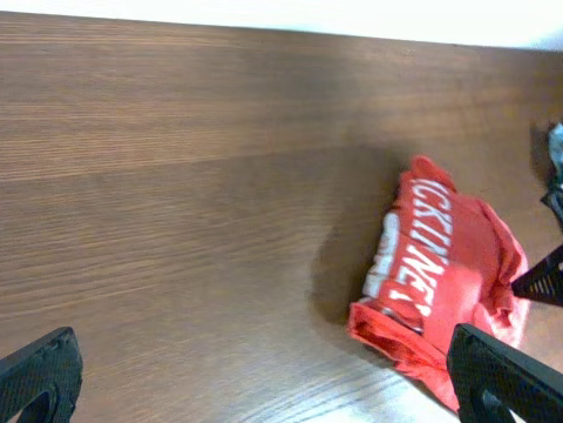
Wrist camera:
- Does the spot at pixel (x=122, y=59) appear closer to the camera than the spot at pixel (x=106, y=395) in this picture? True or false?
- False
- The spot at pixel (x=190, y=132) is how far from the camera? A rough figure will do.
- Depth: 37 centimetres.
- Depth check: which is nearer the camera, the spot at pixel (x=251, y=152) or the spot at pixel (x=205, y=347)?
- The spot at pixel (x=205, y=347) is nearer.
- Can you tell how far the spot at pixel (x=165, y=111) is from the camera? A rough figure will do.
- It's roughly 36 centimetres from the lens.
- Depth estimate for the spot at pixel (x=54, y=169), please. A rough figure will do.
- The depth is 30 centimetres.
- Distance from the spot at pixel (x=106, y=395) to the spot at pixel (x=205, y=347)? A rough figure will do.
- The distance is about 9 centimetres.
